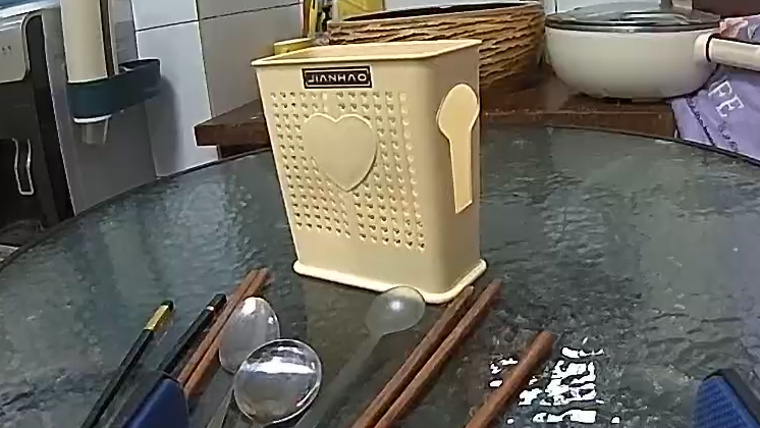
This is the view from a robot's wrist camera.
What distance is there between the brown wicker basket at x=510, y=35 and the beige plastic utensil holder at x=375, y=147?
66.3 cm
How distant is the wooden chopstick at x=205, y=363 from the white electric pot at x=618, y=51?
72.0 cm
